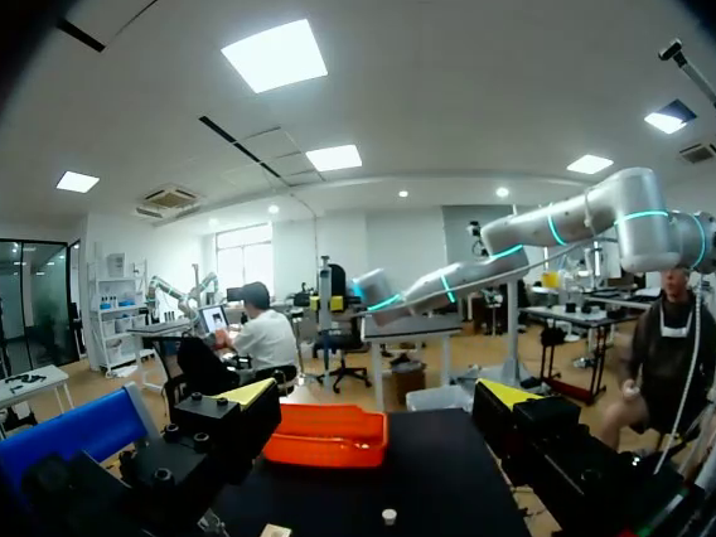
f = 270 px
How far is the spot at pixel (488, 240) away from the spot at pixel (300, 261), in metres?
approx 5.014 m
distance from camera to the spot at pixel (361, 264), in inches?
It's 210.1 in away.
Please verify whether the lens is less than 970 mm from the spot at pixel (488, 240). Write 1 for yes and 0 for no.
1
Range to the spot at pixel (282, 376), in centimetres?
Around 172.4 cm.
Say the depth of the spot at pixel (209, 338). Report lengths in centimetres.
It's roughly 174.1 cm from the lens.
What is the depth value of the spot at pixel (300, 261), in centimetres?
542.7 cm.
